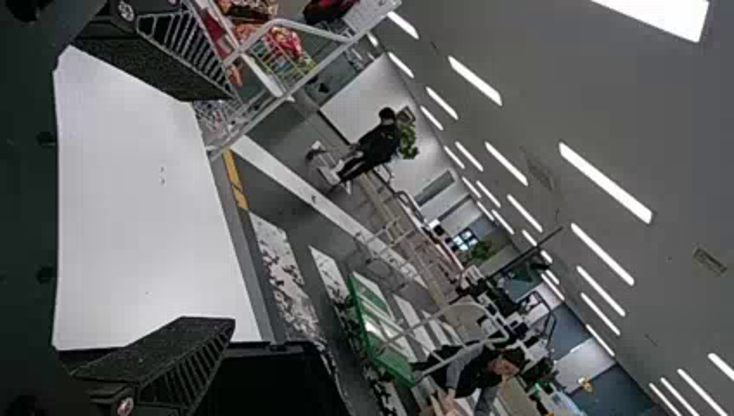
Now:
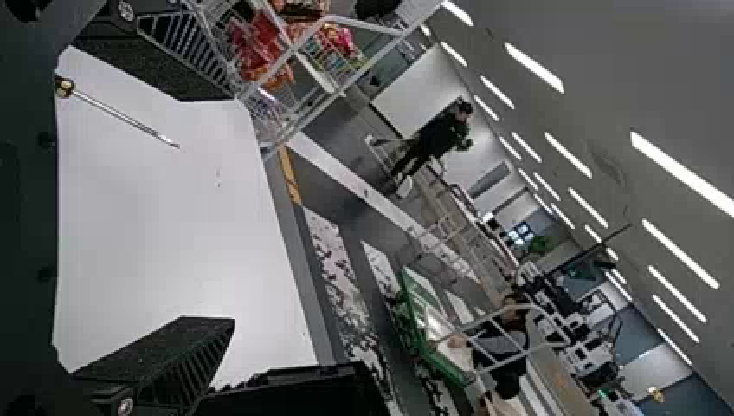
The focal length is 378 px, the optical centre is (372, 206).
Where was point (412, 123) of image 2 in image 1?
[360, 131]
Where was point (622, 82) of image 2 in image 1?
[551, 97]
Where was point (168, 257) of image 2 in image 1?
[111, 249]
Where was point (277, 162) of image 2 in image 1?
[222, 165]
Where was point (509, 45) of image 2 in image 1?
[452, 59]
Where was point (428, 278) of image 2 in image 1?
[377, 282]
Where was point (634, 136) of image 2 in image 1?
[562, 146]
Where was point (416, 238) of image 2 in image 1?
[364, 243]
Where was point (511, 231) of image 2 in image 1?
[456, 237]
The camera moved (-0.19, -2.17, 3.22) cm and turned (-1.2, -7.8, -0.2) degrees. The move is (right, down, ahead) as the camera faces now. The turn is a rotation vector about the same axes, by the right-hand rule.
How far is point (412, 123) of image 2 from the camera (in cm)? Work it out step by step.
In image 1: (360, 131)
Lens distortion: small
Corrected for the turn = (360, 131) rotated by (1.2, 7.8, 0.2) degrees = (412, 122)
Disparity in y = 122 − 123 = -1 px, too small to triangulate
Depth ≈ 899.6 cm
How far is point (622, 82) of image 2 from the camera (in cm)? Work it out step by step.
In image 1: (551, 97)
Lens distortion: small
Corrected for the turn = (551, 97) rotated by (1.2, 7.8, 0.2) degrees = (621, 80)
Disparity in y = 80 − 82 = -2 px, too small to triangulate
Depth ≈ 364.8 cm
